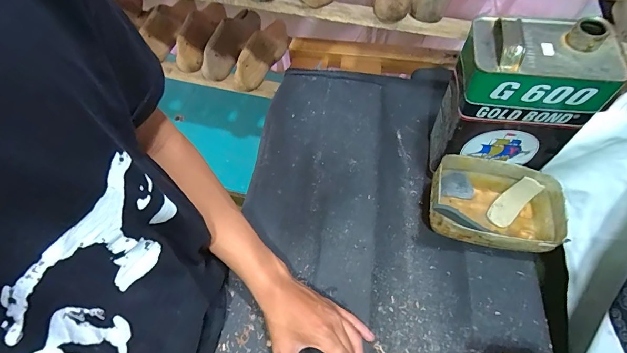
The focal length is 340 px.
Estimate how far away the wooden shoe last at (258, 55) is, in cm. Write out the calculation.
Endpoints: (285, 24), (236, 85)
Actual size ~ 17.2 cm
Apparent size = sqrt((285 - 236)**2 + (85 - 24)**2) = 78 px
Depth = focal length * actual size / apparent size = 340 * 17.2 / 78 = 75.0 cm
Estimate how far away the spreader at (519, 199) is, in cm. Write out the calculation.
Endpoints: (534, 179), (492, 223)
Actual size ~ 9.7 cm
Apparent size = sqrt((534 - 492)**2 + (223 - 179)**2) = 61 px
Depth = focal length * actual size / apparent size = 340 * 9.7 / 61 = 54.1 cm
